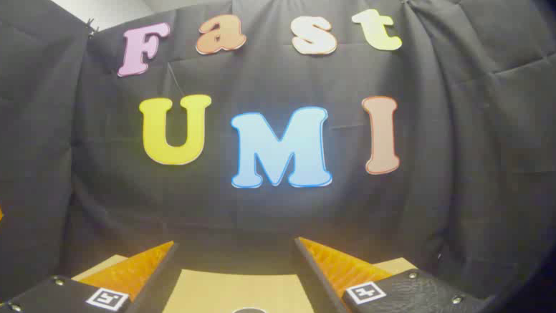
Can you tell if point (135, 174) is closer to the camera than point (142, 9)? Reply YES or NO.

YES

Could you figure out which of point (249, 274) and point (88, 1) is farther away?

point (88, 1)

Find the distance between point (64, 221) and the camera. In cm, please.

66.1 cm

